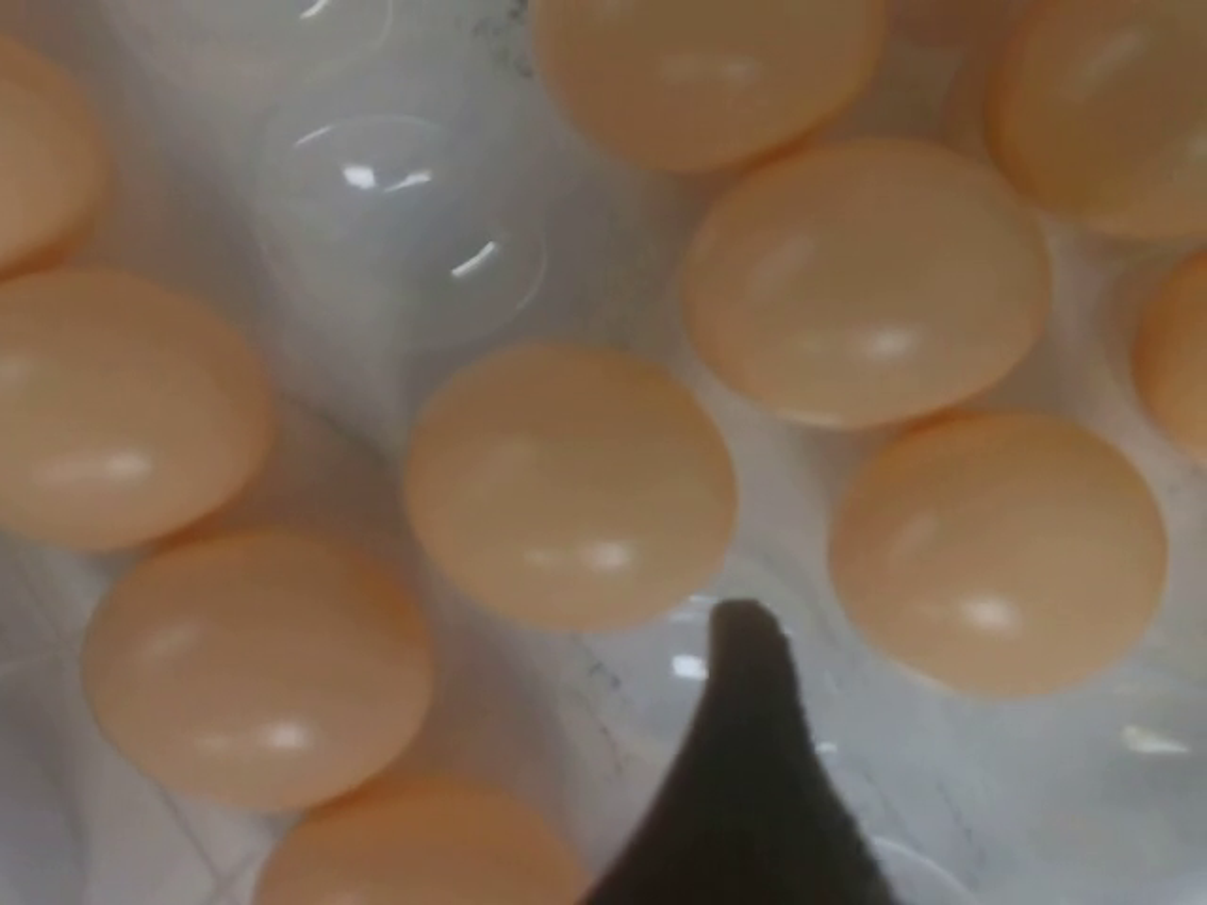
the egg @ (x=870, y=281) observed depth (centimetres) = 17.7
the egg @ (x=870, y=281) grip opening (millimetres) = 57
